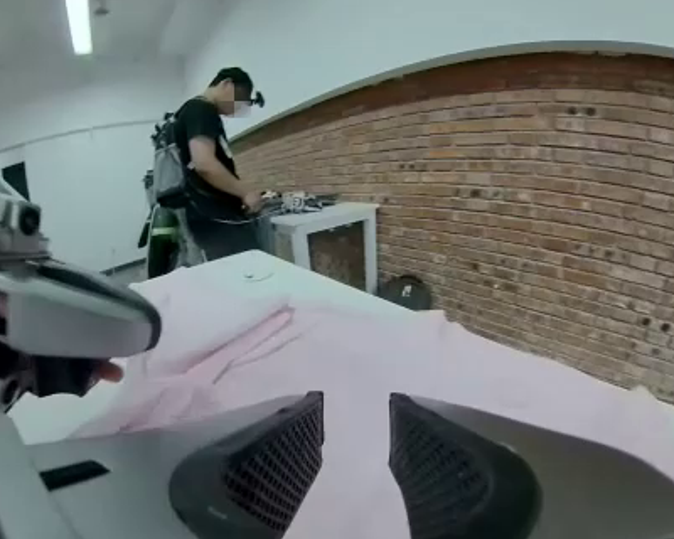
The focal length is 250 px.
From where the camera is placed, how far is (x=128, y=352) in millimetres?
109

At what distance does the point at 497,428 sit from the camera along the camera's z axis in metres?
0.06

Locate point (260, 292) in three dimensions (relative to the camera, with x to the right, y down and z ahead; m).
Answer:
(-0.123, 0.036, 0.400)

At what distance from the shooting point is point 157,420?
160mm

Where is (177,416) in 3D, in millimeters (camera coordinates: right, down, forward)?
(-126, 114, 166)

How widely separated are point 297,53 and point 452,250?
157.5 cm

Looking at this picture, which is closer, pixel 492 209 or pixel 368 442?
pixel 368 442

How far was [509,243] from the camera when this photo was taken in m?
0.97

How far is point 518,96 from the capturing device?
2.472 feet

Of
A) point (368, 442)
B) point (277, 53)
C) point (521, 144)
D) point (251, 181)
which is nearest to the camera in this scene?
point (368, 442)

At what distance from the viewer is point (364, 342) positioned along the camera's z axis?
0.25 metres

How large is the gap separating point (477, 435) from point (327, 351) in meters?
0.19

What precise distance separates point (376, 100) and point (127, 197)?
379.9 centimetres

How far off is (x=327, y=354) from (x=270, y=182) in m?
2.28

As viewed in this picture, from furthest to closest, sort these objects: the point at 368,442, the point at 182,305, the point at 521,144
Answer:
1. the point at 521,144
2. the point at 182,305
3. the point at 368,442

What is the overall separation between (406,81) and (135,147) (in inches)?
154.30

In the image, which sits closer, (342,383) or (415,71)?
(342,383)

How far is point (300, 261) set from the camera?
116.9 cm

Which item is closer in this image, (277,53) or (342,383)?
(342,383)

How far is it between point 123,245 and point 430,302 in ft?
13.78

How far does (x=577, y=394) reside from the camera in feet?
0.47

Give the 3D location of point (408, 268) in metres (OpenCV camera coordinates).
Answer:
(0.409, -0.005, 1.413)

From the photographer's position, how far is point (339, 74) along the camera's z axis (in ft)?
3.96
